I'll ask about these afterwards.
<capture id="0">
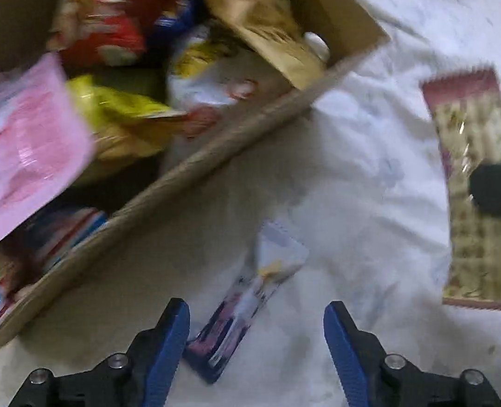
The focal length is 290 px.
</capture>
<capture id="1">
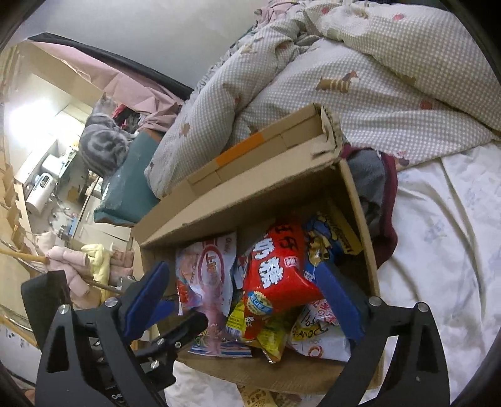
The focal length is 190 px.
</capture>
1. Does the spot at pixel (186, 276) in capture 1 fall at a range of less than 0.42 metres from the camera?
yes
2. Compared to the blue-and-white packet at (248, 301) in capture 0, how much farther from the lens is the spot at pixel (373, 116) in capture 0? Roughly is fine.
0.04 metres more distance.
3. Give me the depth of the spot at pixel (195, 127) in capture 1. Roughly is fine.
About 0.36 metres.
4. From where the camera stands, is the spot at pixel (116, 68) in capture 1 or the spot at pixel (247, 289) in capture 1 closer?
Pretty sure it's the spot at pixel (247, 289) in capture 1.
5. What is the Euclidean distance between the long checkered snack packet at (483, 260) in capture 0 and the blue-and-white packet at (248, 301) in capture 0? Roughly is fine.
Straight line: 0.11 metres.
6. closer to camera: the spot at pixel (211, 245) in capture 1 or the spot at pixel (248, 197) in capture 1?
The spot at pixel (248, 197) in capture 1.
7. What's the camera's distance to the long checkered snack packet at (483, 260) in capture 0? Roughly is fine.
About 0.08 metres from the camera.
